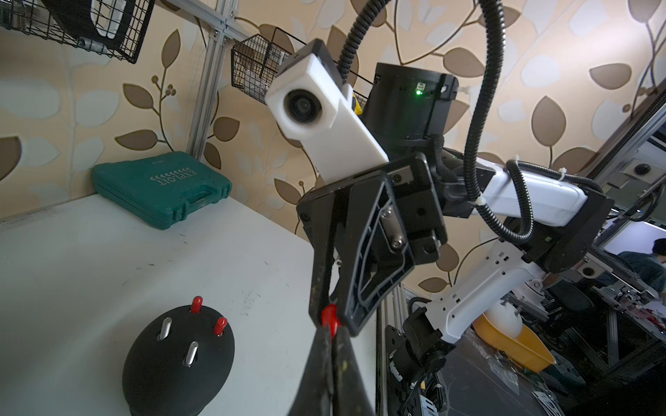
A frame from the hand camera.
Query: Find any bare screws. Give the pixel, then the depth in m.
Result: 165,328, 0.26 metres
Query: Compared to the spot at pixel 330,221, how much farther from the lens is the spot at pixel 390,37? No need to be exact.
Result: Just about 0.43 metres.
